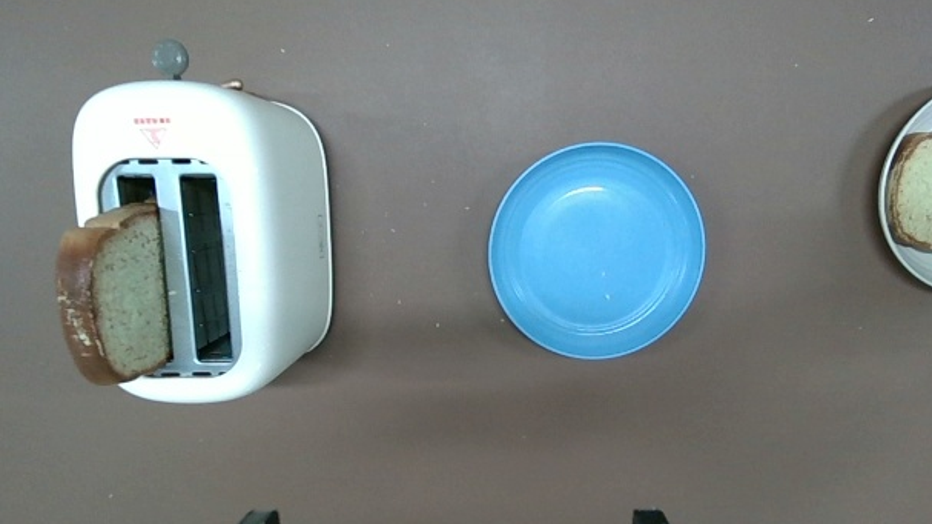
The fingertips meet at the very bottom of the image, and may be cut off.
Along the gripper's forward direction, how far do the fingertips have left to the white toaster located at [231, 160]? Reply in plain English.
Roughly 23.7 cm.

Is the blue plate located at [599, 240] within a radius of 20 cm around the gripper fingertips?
nope

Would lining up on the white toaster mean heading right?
nope

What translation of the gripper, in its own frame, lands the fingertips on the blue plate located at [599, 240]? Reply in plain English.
Go 10.6 cm to the right, 8.0 cm up and 40.0 cm forward.

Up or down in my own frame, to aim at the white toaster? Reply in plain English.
Shift up, then it points at the white toaster.

